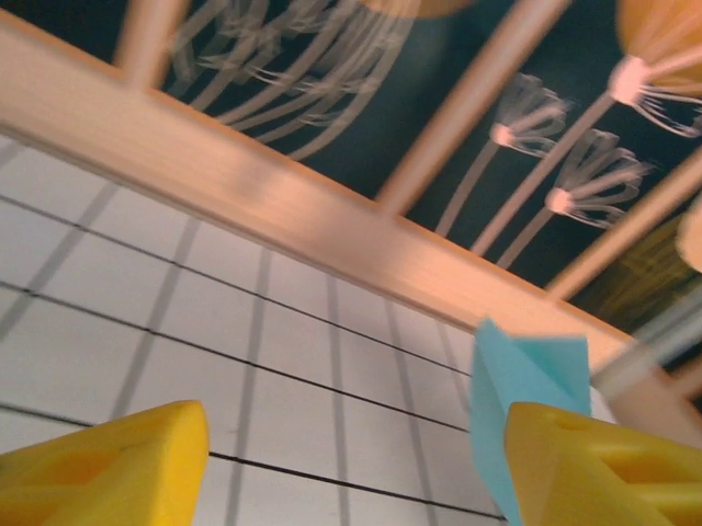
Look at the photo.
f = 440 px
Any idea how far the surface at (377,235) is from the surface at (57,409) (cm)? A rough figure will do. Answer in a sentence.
The actual distance between the surface at (377,235) and the surface at (57,409) is close to 44 centimeters.
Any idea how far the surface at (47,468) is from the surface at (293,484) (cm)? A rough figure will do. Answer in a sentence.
The actual distance between the surface at (47,468) and the surface at (293,484) is close to 33 centimeters.
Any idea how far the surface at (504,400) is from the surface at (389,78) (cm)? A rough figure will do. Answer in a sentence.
The actual distance between the surface at (504,400) and the surface at (389,78) is close to 39 centimeters.
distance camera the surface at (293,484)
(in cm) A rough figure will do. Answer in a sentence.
From the viewpoint of this photo, the surface at (293,484) is 36 centimeters away.
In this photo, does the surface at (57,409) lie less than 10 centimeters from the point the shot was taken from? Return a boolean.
False
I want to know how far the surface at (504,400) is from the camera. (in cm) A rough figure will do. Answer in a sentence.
From the lens, the surface at (504,400) is about 27 centimeters away.
